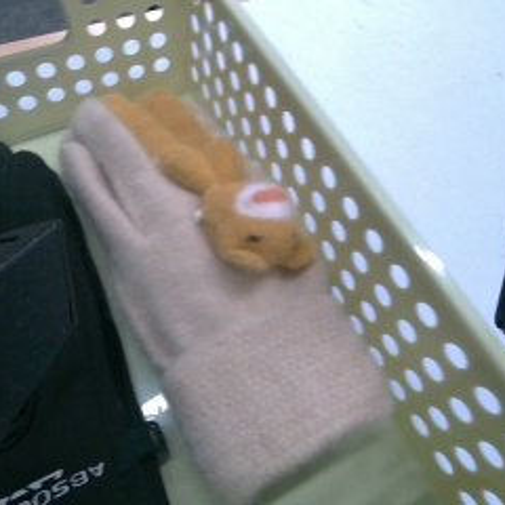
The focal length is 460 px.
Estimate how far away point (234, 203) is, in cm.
17.4
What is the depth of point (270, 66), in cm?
18.1
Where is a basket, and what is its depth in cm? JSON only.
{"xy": [499, 455], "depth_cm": 13.9}
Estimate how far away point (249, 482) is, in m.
0.152
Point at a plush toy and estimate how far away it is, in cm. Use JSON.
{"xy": [249, 219], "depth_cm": 16.9}
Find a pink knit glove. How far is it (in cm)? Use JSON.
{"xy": [270, 375], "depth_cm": 16.2}
